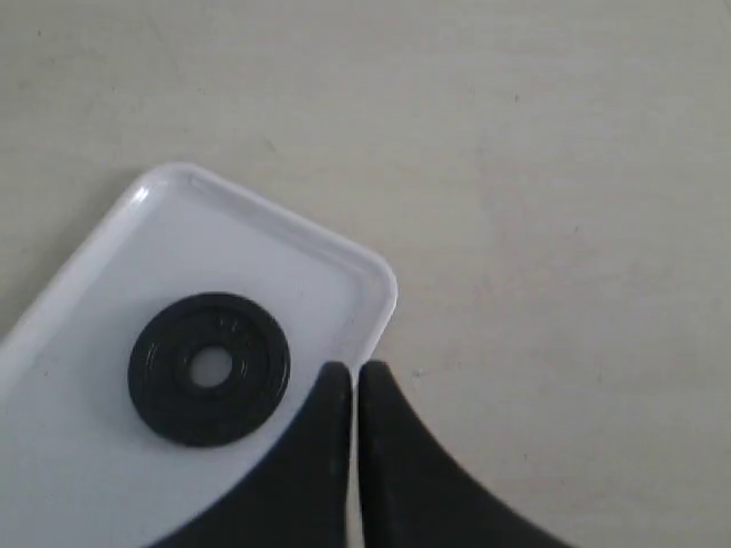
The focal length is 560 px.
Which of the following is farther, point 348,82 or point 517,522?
point 348,82

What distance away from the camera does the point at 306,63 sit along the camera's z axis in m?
0.46

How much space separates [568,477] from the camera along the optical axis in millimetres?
338

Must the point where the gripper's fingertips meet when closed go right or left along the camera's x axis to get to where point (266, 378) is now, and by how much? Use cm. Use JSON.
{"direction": "left", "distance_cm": 5.7}

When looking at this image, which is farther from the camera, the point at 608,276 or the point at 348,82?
the point at 348,82

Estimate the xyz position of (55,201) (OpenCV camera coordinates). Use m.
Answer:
(-0.211, -0.033, 0.388)

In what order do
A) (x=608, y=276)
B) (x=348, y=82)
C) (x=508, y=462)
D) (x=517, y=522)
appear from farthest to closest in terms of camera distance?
1. (x=348, y=82)
2. (x=608, y=276)
3. (x=508, y=462)
4. (x=517, y=522)

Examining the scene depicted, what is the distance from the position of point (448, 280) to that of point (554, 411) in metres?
0.11

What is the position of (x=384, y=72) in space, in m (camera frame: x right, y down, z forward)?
(0.017, -0.145, 0.459)

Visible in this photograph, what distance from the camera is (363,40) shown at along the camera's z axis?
1.546ft

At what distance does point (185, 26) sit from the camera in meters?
0.46

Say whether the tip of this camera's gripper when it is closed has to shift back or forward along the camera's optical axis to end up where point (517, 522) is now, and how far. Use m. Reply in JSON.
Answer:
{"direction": "back", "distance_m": 0.056}

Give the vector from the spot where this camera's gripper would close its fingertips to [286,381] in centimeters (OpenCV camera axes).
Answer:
(-4.6, 4.7, 21.8)

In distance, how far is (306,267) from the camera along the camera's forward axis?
1.248 ft

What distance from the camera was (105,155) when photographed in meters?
0.41

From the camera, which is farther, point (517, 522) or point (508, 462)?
point (508, 462)

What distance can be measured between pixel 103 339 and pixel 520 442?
26.3cm

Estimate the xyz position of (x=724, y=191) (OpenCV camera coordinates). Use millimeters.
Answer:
(275, -45, 433)

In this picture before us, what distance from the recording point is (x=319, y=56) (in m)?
0.46

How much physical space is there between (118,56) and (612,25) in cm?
41.7

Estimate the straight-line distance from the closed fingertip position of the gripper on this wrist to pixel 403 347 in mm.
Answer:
246

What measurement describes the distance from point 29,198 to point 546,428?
37.3cm

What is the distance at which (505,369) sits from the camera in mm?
362

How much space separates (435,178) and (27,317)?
0.935ft

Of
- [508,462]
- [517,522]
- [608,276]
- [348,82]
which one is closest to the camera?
[517,522]

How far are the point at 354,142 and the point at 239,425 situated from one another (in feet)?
0.72

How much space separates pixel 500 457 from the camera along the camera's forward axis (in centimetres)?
34.0
